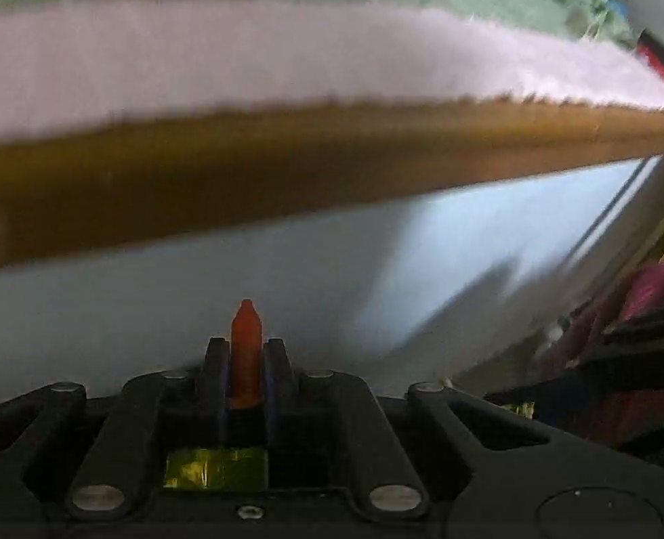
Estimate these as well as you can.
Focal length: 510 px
Which one is farther, camera-wise: pixel (239, 188) or pixel (39, 223)?
=> pixel (239, 188)
Has pixel (0, 206) got more than 0.07 m of space between it and the camera? Reply YES or NO.
=> YES
Camera-to-pixel (289, 74) range? [metres] Leave out the unit.
=> 0.179
Distance of pixel (39, 223) relative to pixel (38, 105)? [metres] Leave out the unit.
=> 0.049
Quick one: depth of pixel (433, 61)? [metres] Leave out the unit.
=> 0.232
What is the Euclidean distance between pixel (239, 188) and pixel (289, 74)? [metres] Leave out the unit.
=> 0.049
What's the z-distance of pixel (38, 105) from the camera? [metres] Leave out the unit.
=> 0.125
